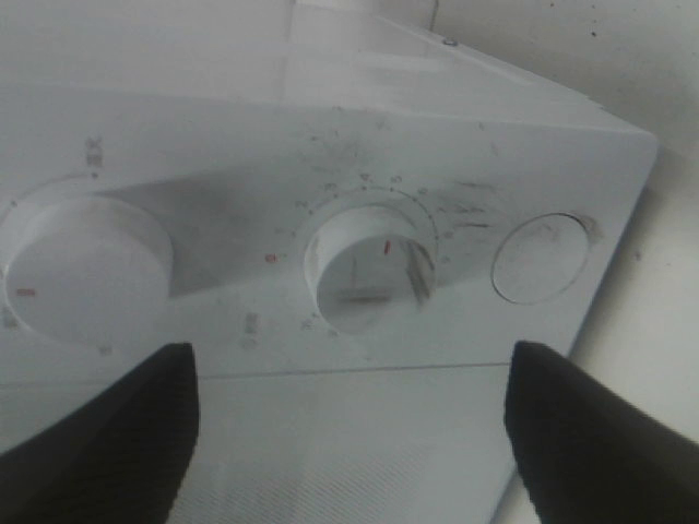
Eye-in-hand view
Which way should the end effector shift to line up with the round button, left or right?
right
In the wrist-mounted camera's picture, how far above or below the tool's aim does the round button appear?
0.2 centimeters up
How far in the gripper's pointing direction does the round button lie beyond the fingertips?
6.8 centimeters
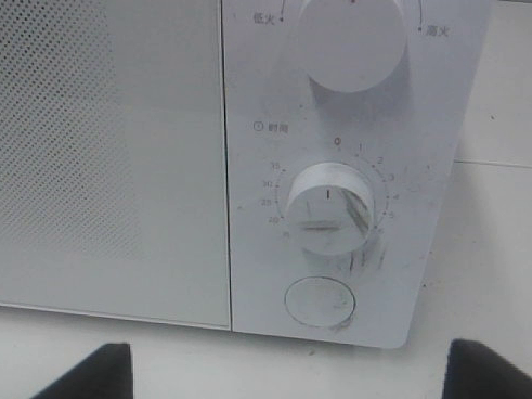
Which way should the end effector shift to line up with the timer knob, left or right?
right
In the wrist-mounted camera's picture, how far above or below the tool's aim does the timer knob appear?
0.7 centimeters up
How far in the gripper's pointing direction does the timer knob lie beyond the fingertips?
10.8 centimeters
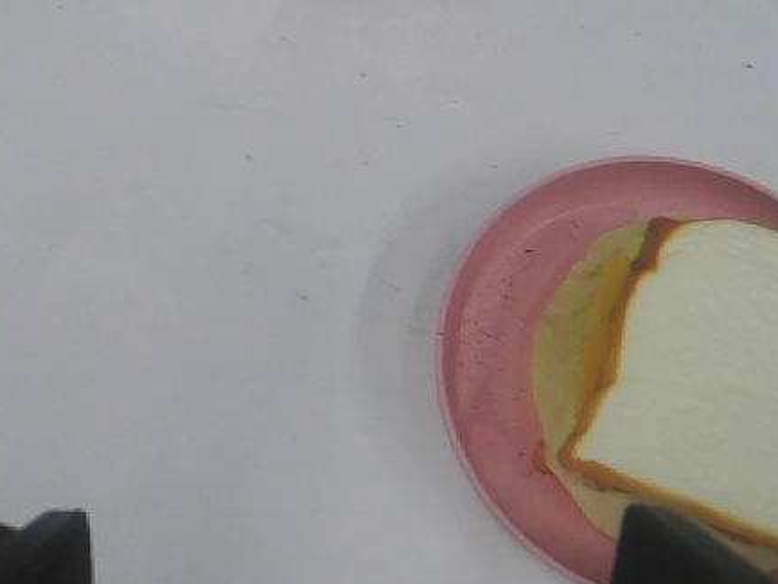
Which way should the end effector shift to line up with the sandwich near [728, 385], left or right?
right
How far in the gripper's pointing direction does the sandwich near [728, 385] lie beyond the fingertips?
23.4 centimeters
